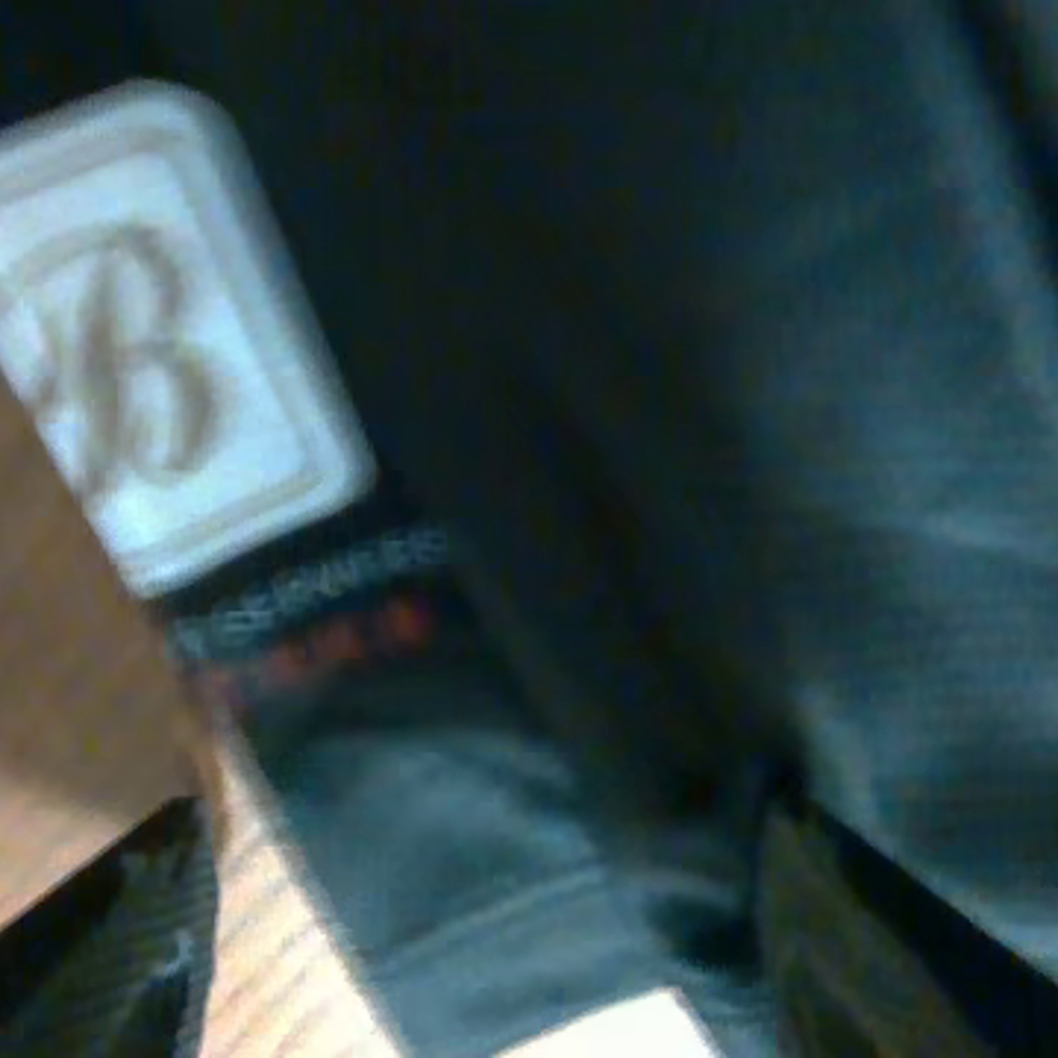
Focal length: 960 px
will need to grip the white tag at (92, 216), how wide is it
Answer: About 25 millimetres
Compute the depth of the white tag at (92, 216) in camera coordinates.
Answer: About 75 millimetres
